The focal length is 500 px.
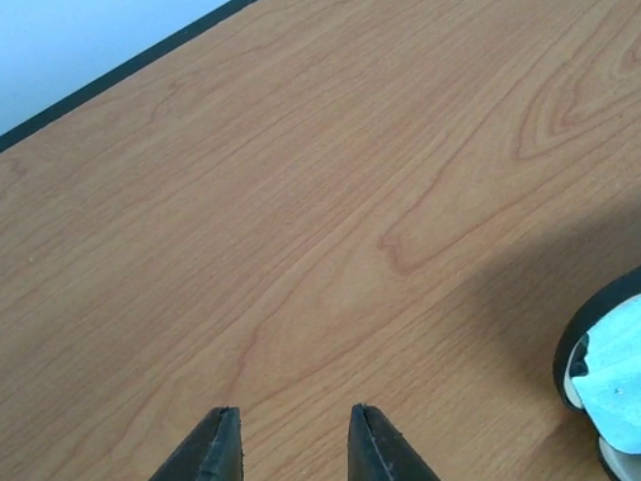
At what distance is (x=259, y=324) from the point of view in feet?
0.75

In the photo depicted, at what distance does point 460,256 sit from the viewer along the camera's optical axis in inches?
9.57

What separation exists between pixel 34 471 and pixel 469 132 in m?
0.27

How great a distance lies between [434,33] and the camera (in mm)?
315

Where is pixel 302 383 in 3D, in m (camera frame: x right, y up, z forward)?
(-0.008, -0.063, 0.216)

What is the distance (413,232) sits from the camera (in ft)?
0.82

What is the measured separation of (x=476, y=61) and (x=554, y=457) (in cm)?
21.8

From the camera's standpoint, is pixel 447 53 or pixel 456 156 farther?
pixel 447 53

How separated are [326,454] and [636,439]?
118 mm

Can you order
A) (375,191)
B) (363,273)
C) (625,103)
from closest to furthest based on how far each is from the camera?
(363,273)
(375,191)
(625,103)

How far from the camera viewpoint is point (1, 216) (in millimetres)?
262

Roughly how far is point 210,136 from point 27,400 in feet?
0.54

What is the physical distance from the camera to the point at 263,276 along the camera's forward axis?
0.24 metres

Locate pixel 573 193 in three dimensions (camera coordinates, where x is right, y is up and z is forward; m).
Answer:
(0.127, 0.023, 0.258)

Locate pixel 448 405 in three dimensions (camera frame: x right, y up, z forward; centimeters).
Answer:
(5.4, -7.0, 21.1)

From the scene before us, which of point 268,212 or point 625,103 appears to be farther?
point 625,103

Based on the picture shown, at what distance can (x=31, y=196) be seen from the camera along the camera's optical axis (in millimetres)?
268

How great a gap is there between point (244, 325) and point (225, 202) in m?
0.07

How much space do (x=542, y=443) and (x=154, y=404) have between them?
0.538 ft

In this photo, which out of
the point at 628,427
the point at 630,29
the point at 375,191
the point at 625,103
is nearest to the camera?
the point at 628,427

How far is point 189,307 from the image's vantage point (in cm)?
23.4

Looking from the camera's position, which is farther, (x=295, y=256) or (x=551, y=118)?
(x=551, y=118)

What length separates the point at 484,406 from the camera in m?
0.21
